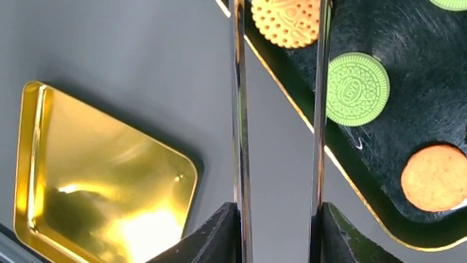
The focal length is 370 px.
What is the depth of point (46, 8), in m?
0.297
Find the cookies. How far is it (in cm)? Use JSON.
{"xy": [286, 7], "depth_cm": 22.0}
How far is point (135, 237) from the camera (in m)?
0.336
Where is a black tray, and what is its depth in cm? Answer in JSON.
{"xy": [430, 54], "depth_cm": 21.8}
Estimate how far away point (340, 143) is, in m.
0.244
